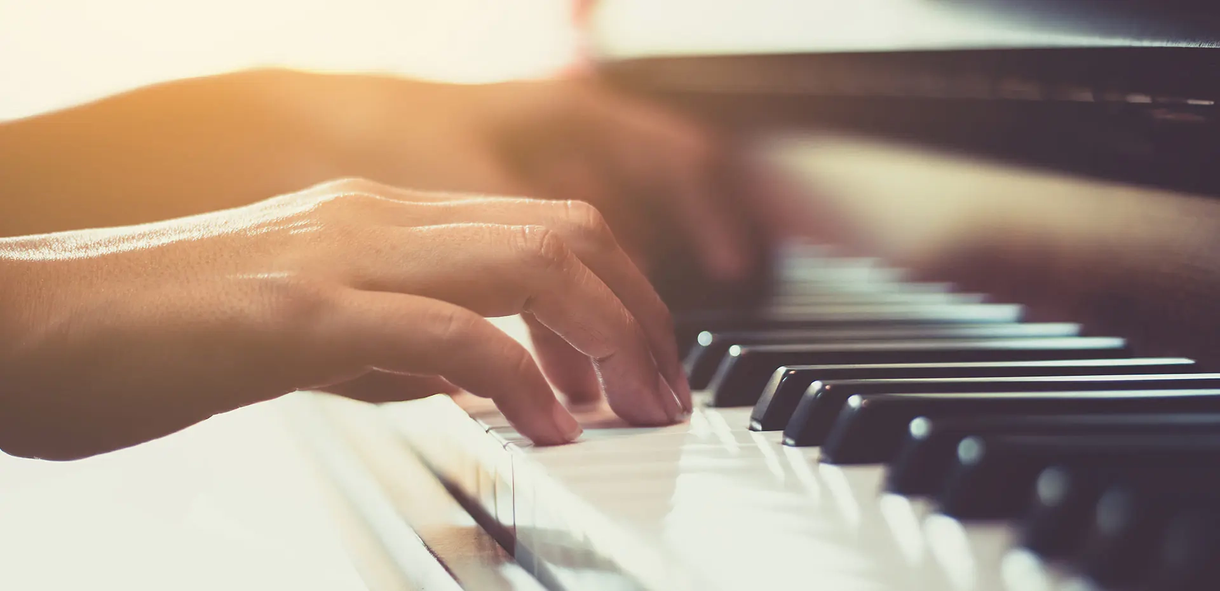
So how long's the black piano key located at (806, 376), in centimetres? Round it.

Approximately 9 cm.

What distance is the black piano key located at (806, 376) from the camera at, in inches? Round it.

Approximately 13 in.

